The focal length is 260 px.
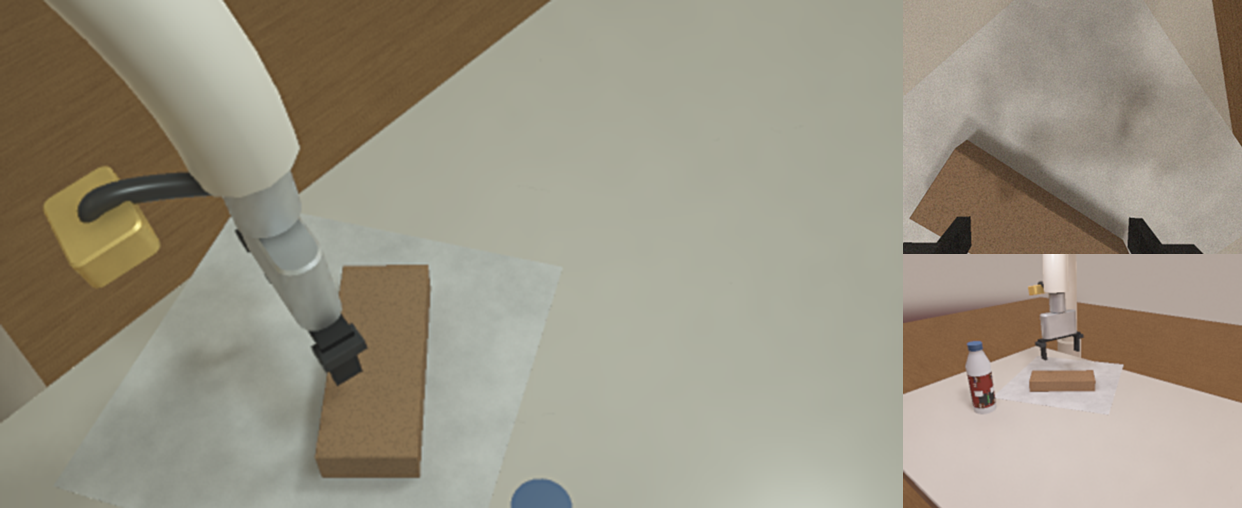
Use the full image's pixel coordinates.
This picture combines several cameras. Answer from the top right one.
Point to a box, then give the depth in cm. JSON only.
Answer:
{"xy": [1012, 215], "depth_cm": 20.0}

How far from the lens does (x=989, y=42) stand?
0.20 meters

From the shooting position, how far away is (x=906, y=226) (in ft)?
0.74

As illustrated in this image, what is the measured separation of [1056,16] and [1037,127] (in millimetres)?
91

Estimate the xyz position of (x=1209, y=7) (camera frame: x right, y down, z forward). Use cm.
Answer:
(10.9, -9.6, 21.8)

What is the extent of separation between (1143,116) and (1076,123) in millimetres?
58

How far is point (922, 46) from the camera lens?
0.660ft

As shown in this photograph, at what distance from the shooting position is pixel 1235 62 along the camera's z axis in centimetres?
105.0

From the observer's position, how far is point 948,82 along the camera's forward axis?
8.16 inches

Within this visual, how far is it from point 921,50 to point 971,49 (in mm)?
39

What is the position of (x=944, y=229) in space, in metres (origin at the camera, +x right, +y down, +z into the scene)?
(-0.101, 0.081, 0.196)

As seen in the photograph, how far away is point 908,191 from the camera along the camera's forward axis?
0.721 feet

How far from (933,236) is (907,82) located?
140 mm

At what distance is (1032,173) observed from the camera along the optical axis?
0.747 ft

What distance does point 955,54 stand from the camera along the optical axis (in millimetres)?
204
